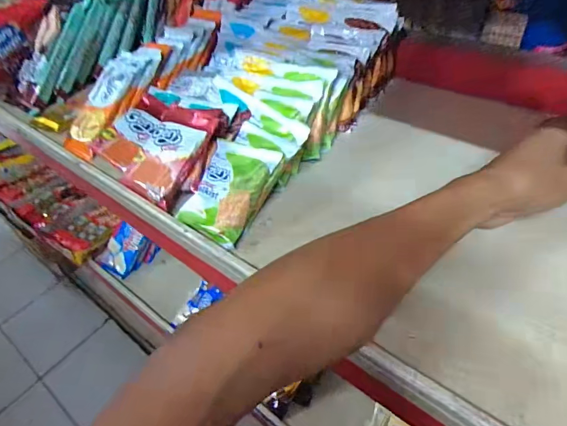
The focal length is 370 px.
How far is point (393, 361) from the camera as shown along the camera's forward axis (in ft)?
0.825

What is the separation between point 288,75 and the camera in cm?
41.7

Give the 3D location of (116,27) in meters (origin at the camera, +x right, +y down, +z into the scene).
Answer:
(-0.260, -0.289, 0.569)

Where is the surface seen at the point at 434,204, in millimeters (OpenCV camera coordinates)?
(112, -7, 283)

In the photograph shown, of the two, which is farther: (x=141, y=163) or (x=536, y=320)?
(x=141, y=163)

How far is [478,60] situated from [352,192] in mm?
272

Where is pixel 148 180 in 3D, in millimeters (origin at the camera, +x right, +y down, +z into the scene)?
(-135, -32, 369)

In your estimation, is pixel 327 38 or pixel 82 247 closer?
pixel 327 38

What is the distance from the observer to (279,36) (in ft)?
1.618

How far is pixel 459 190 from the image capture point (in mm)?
286

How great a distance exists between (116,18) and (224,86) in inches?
10.90

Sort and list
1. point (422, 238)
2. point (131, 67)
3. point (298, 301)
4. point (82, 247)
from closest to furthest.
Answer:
point (298, 301), point (422, 238), point (131, 67), point (82, 247)

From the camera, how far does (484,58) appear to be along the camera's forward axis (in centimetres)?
48.7

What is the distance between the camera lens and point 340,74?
0.410 meters

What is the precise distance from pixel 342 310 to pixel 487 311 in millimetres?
119

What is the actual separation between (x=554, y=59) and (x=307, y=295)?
0.443m

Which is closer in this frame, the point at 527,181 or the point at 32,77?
the point at 527,181

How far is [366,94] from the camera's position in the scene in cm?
48.2

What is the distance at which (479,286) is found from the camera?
29.6cm

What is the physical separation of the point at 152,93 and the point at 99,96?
6.5cm

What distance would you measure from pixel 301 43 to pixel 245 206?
25.3cm

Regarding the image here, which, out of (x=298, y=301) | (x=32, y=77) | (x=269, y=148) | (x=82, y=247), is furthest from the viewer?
(x=82, y=247)

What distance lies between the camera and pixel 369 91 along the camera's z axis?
48.5 centimetres
